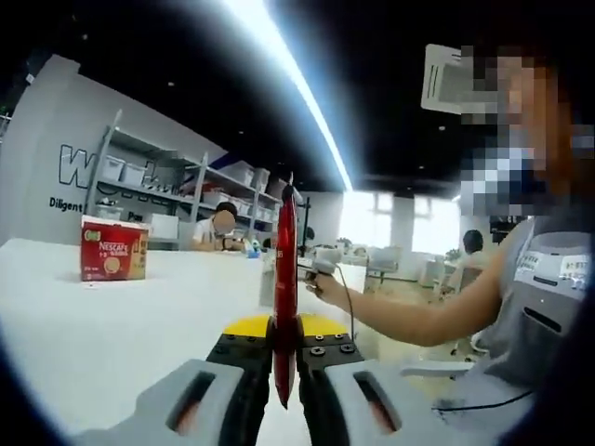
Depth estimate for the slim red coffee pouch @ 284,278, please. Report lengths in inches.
3.9

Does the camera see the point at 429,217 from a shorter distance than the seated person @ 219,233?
No.

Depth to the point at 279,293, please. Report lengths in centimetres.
9.9

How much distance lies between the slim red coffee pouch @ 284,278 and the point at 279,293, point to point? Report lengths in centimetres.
0.8

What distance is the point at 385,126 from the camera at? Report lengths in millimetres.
2421

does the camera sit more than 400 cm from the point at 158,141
No.

